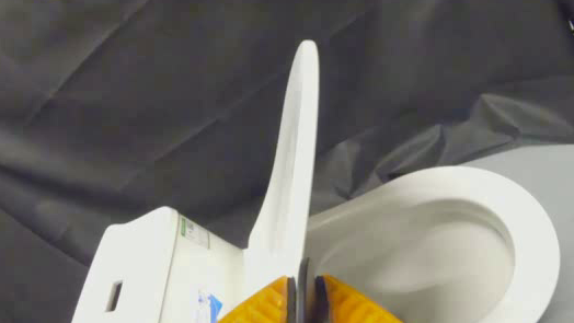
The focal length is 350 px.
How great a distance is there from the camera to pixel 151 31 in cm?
80.5

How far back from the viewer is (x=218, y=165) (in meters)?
1.141

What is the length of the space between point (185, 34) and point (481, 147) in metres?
0.957

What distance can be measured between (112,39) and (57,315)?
3.933 feet

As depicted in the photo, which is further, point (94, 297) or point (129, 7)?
point (129, 7)

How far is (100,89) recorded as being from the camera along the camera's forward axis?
35.35 inches

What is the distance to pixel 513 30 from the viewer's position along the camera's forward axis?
73.8 cm

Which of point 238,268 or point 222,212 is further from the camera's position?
point 222,212

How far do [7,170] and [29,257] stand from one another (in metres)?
0.401

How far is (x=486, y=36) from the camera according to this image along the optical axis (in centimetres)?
79.4

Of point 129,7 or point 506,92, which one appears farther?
point 506,92

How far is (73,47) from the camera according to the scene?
2.612ft

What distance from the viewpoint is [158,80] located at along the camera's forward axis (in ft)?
2.978

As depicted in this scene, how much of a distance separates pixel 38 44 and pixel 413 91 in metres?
1.132

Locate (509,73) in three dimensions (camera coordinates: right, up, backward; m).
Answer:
(0.652, 0.286, -0.854)

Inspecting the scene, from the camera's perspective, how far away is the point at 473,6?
0.740m

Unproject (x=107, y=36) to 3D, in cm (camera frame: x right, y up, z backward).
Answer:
(-48.2, 37.0, -79.4)
